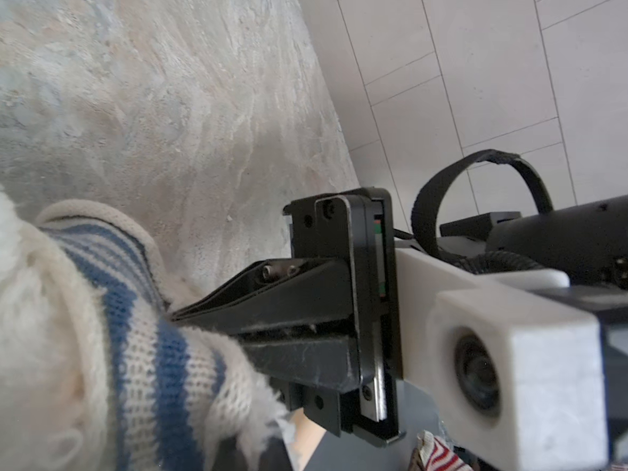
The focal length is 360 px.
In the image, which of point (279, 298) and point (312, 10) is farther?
point (312, 10)

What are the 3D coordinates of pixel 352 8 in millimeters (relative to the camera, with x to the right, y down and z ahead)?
(62, -374, 653)

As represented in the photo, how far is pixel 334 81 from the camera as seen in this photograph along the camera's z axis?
70.9 centimetres

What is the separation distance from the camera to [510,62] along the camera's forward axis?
622mm

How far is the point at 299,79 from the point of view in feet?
1.817

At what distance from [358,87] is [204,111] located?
0.429 metres

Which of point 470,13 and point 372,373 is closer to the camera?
point 372,373

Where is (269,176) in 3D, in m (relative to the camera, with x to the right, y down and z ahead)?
(-0.057, -0.065, 0.426)

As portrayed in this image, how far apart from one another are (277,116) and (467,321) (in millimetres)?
419

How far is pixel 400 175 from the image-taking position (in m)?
0.741

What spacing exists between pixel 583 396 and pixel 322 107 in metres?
0.580

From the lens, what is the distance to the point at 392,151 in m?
0.727

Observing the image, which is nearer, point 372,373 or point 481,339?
point 481,339

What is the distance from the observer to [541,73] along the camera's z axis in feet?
2.020

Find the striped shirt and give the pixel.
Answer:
[145, 366]

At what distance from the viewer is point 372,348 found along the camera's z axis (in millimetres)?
148

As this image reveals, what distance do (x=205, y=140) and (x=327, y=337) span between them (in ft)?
0.849

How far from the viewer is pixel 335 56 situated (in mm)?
692
